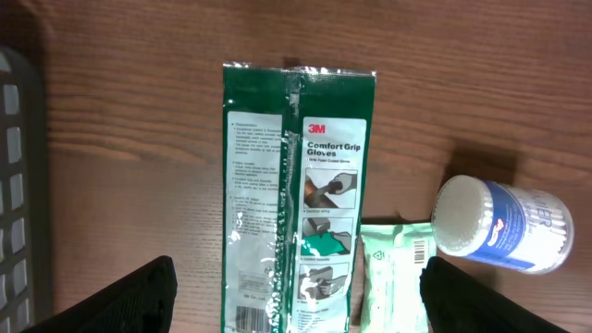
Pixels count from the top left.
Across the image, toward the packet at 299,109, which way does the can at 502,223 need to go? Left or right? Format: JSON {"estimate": "left"}
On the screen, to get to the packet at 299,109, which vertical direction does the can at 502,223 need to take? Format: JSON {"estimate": "up"}
